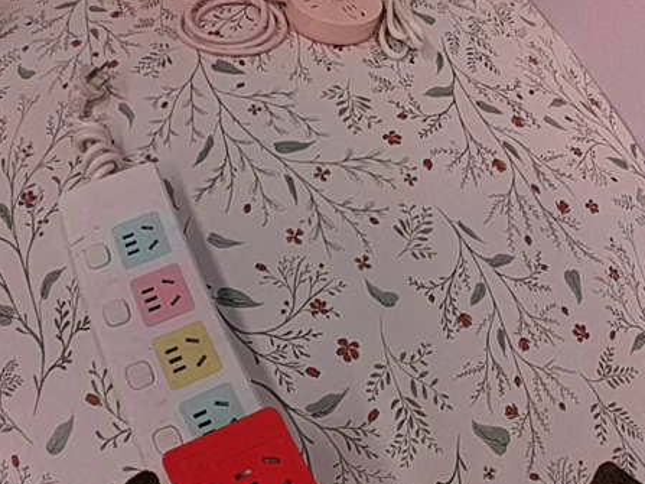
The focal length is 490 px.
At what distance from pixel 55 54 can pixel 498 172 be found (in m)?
0.445

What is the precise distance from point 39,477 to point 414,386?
259 mm

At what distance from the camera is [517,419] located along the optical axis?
1.058 feet

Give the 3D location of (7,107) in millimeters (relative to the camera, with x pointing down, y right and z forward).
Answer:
(-121, -289, 377)

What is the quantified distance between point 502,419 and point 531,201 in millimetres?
205

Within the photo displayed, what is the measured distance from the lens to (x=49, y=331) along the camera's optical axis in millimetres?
299

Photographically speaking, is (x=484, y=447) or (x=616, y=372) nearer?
(x=484, y=447)

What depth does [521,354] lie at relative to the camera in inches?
13.68

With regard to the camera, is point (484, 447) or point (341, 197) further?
point (341, 197)

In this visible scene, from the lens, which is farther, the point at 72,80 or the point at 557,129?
the point at 557,129

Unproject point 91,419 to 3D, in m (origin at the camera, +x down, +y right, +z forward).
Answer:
(0.111, -0.149, 0.278)

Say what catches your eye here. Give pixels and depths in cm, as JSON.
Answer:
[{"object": "white power strip", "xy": [152, 295], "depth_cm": 29.4}]

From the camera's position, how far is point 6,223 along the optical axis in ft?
1.077

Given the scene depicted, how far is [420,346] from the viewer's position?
0.339 m

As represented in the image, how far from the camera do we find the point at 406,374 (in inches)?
12.90

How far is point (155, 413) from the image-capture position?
0.261m

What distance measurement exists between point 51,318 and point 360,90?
12.99 inches

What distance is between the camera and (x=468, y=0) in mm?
572
